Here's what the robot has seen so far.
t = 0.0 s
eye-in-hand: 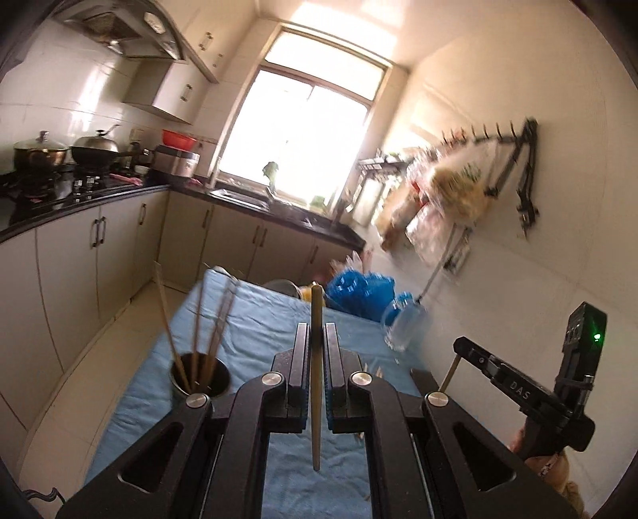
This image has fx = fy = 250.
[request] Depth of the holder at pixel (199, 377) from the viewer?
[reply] About 0.28 m.
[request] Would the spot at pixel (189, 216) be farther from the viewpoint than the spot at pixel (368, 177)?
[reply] Nope.
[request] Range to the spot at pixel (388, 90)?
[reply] About 1.79 m.
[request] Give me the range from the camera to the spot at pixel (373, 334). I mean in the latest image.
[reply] About 0.75 m.
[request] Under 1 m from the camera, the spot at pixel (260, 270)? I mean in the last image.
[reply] Nope.
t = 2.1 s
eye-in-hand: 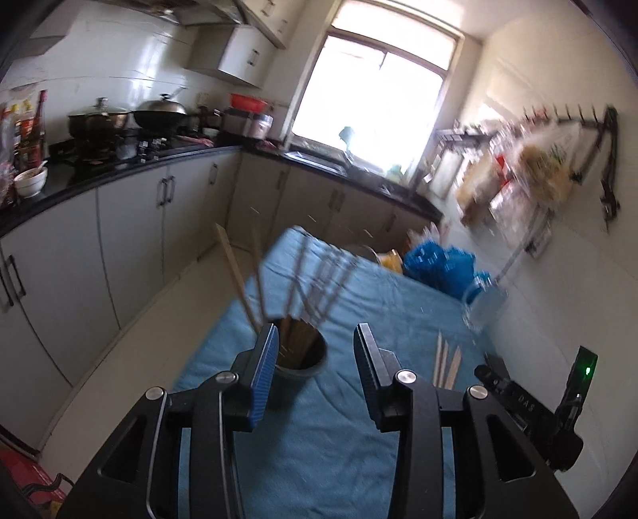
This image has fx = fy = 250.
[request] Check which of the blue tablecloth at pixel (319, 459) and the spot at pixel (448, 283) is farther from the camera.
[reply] The spot at pixel (448, 283).
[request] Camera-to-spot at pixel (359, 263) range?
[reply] About 0.70 m.
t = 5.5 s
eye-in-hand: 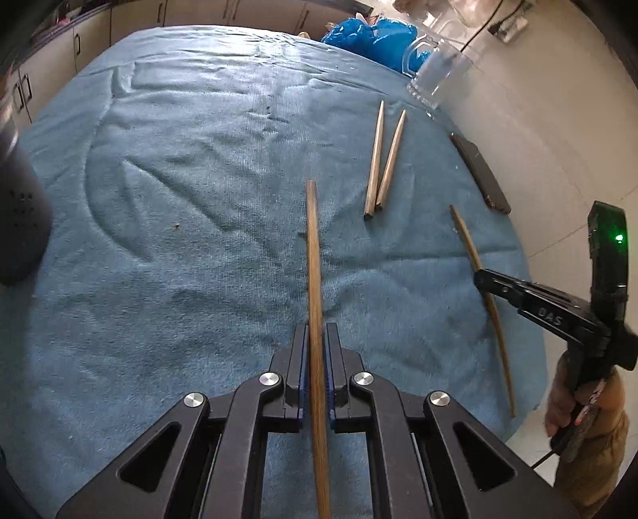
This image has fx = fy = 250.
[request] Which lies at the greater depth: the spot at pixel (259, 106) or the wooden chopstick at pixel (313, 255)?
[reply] The spot at pixel (259, 106).
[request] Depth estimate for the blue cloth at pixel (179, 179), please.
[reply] About 0.14 m.
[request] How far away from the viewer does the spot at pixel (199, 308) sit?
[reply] About 0.11 m.
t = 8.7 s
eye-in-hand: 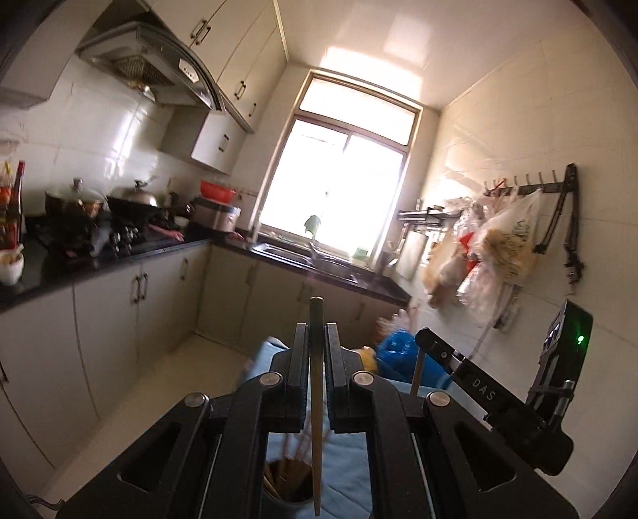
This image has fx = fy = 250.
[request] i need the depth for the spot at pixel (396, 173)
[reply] About 2.10 m.
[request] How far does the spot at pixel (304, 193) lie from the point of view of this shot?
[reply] About 2.16 m.
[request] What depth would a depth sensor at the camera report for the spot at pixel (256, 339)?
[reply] About 1.71 m.
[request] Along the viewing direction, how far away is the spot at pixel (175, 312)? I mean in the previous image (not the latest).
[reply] About 0.11 m.
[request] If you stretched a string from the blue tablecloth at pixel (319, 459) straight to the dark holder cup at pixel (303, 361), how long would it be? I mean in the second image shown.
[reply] About 0.13 m.
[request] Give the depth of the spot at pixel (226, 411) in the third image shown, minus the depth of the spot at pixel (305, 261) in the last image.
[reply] -1.76 m.
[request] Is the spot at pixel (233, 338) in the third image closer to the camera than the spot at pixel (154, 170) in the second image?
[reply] Yep.
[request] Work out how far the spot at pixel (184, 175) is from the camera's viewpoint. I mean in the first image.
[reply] About 1.43 m.
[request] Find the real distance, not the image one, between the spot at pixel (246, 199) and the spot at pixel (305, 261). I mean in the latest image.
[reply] About 0.81 m.
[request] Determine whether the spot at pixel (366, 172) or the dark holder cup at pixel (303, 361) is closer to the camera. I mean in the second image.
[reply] The dark holder cup at pixel (303, 361).
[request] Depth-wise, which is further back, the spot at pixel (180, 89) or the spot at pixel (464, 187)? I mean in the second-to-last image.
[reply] The spot at pixel (464, 187).
